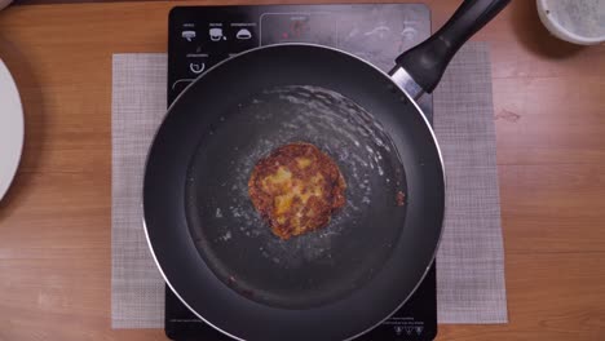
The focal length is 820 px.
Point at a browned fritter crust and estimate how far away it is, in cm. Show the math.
Pixel: (296, 189)
Edges: (252, 203), (341, 175)
Size in pixels = sqrt((341 - 252)^2 + (203 - 175)^2) = 93 px
True size: about 10.1 cm
Depth = focal length * true size / size in pixels = 820 * 10.1 / 93 = 89.1 cm
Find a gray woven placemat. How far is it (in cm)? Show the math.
Pixel: (460, 225)
Edges: (115, 186), (495, 198)
Size in pixels = sqrt((495 - 115)^2 + (198 - 186)^2) = 380 px
True size: about 42.3 cm
Depth = focal length * true size / size in pixels = 820 * 42.3 / 380 = 91.3 cm
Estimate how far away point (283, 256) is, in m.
0.889
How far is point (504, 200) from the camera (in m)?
0.915
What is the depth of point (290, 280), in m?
0.885
